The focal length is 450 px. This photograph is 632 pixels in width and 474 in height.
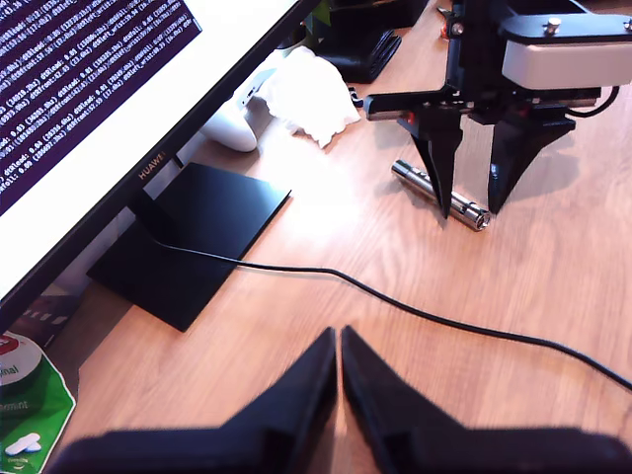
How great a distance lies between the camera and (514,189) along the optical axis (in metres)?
0.383

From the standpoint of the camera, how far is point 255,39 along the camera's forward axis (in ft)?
1.460

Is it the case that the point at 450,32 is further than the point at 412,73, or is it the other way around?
the point at 412,73

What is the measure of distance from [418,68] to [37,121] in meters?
0.414

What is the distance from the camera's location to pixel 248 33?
437 mm

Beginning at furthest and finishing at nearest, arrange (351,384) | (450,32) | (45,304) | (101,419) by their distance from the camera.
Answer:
(45,304) > (101,419) > (450,32) > (351,384)

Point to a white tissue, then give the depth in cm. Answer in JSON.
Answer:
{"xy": [308, 86], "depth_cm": 52.3}

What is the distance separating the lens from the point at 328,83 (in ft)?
1.740

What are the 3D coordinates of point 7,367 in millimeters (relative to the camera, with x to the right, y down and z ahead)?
(-282, 107, 394)

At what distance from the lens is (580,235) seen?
335 mm

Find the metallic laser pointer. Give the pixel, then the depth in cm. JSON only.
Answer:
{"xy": [473, 212], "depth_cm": 36.5}

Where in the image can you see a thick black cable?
[415,311]

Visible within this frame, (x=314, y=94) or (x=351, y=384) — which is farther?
(x=314, y=94)

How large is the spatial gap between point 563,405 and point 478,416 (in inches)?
1.96

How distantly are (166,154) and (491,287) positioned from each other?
29.4 cm

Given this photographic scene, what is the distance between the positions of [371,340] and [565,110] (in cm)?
21.5

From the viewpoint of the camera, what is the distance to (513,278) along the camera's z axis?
0.332 meters

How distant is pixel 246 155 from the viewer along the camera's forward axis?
1.855ft

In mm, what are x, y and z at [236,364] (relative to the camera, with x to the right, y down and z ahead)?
(-75, 99, 371)

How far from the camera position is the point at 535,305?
31.4 centimetres
